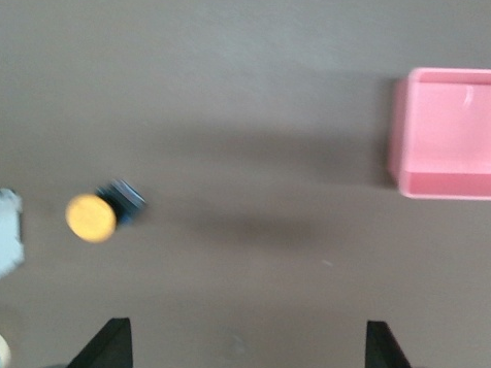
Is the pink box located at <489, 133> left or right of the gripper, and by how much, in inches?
right: 9.0 in
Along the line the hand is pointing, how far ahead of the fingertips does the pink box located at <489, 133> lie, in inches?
9.8 in
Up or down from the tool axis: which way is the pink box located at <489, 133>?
up
